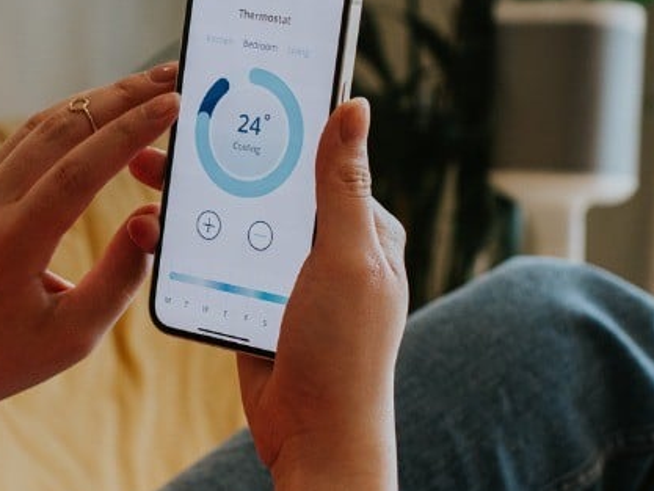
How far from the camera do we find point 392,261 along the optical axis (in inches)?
24.6

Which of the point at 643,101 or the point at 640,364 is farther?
the point at 643,101

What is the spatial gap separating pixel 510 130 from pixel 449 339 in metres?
0.91

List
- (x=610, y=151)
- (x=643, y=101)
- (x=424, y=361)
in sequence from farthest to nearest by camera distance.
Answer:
(x=643, y=101), (x=610, y=151), (x=424, y=361)

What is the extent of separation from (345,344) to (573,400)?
0.43 metres

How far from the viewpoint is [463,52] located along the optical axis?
6.83 feet

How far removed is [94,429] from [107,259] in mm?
540

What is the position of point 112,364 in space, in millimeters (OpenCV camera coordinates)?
(-167, 93, 1278)

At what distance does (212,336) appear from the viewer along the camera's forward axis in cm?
74

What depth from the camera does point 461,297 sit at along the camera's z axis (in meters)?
1.04

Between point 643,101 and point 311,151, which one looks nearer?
point 311,151

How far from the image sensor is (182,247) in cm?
76

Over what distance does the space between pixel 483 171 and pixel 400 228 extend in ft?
4.72

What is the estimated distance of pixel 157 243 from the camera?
718 mm

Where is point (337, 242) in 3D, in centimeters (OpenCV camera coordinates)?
(0, 0, 60)

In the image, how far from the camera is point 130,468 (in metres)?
1.24

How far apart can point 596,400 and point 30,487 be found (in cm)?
38

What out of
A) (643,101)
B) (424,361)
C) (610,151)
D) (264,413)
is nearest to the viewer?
(264,413)

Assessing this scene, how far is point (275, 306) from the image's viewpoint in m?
0.73

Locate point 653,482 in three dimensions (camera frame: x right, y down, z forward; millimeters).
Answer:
(195, 143, 1019)

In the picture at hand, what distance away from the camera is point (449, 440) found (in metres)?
0.95

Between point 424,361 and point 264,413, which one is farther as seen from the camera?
point 424,361

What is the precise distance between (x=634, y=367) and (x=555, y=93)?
34.7 inches
